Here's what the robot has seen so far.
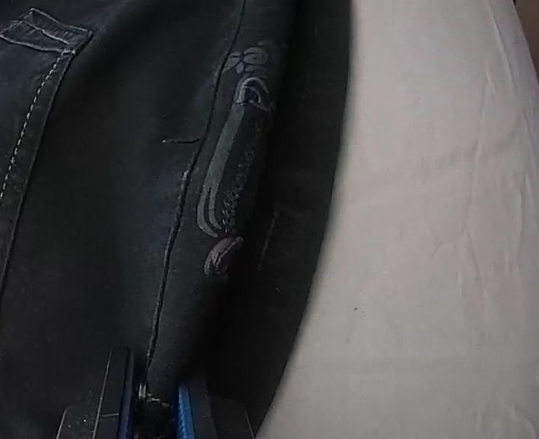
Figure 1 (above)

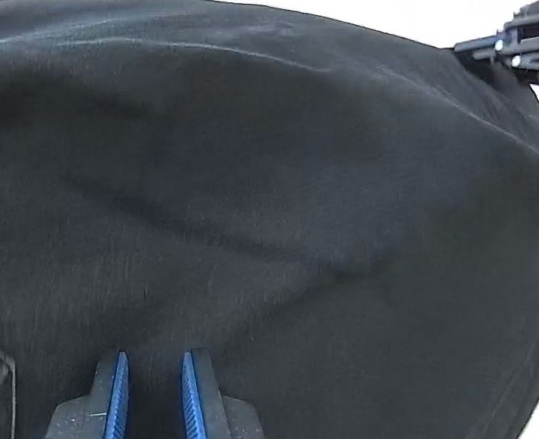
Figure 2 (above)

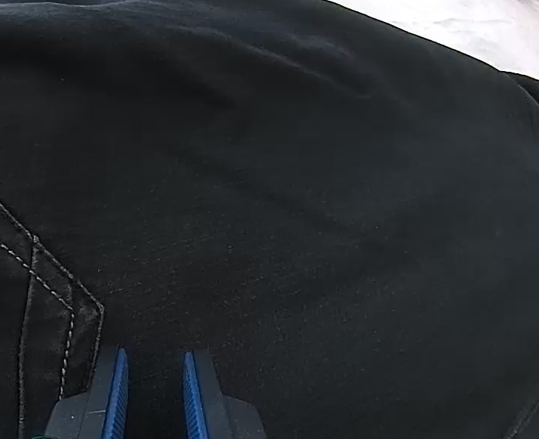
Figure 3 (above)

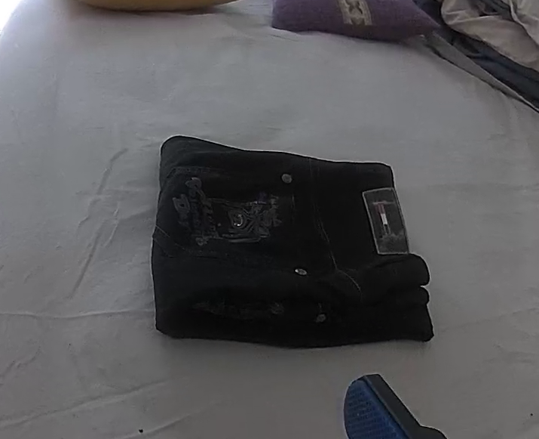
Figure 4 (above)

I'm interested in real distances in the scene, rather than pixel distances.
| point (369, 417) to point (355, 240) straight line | 345mm |
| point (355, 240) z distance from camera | 445mm |
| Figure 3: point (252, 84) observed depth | 164mm |
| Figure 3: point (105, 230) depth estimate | 126mm |
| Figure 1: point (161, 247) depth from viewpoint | 115mm |
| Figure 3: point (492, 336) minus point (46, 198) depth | 52mm |
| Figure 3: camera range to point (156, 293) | 128mm |
